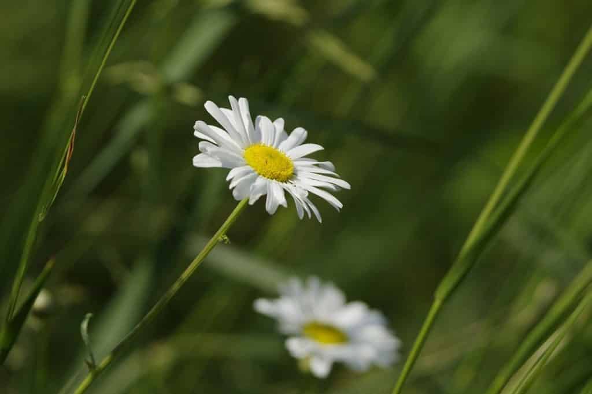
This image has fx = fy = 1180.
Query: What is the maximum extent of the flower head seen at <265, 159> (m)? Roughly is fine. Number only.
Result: 0.04
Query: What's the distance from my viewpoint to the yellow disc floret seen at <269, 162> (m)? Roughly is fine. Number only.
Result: 0.28
